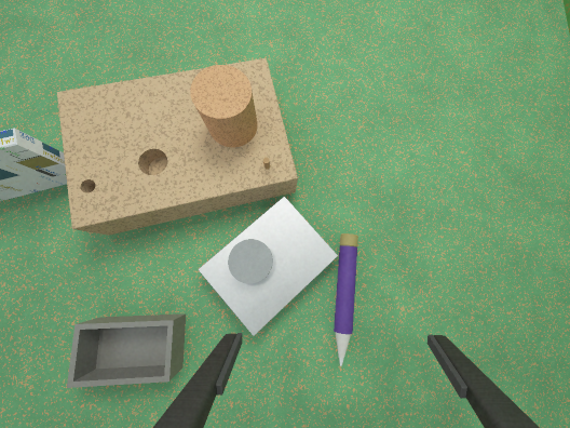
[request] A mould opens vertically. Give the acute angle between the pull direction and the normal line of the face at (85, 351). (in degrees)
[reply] 90 degrees.
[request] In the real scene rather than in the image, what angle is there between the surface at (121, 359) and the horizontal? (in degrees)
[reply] 0 degrees.
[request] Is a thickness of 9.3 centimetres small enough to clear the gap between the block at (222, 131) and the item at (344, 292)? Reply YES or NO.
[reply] NO.
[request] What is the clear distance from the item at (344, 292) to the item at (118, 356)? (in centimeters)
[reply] 13.6 centimetres.
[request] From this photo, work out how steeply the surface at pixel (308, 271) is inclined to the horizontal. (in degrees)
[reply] 0 degrees.
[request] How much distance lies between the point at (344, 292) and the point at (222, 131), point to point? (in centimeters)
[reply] 17.5 centimetres.
